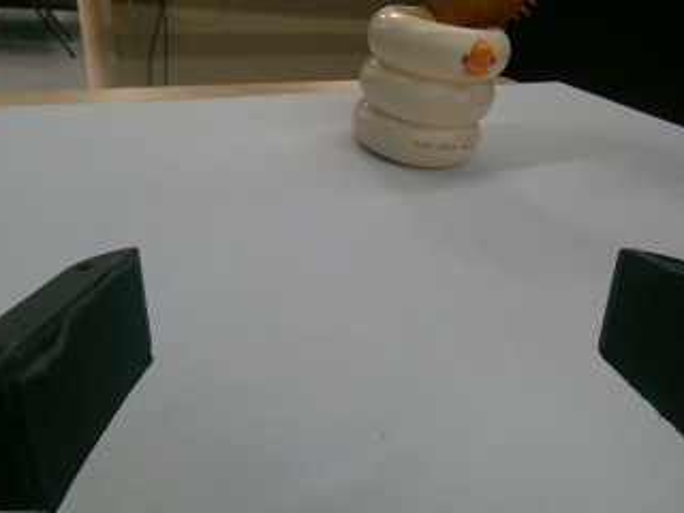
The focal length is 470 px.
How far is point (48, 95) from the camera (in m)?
0.419
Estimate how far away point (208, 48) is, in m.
1.505
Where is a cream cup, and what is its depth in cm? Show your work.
Position in the image: (430, 101)
Edge pixels: (360, 83), (488, 109)
Size in the image = sqrt((488 - 360)^2 + (109 - 83)^2) = 131 px
Real size ≈ 9.5 cm
Depth = focal length * real size / size in the image = 470 * 9.5 / 131 = 34.1 cm
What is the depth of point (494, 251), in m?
0.274
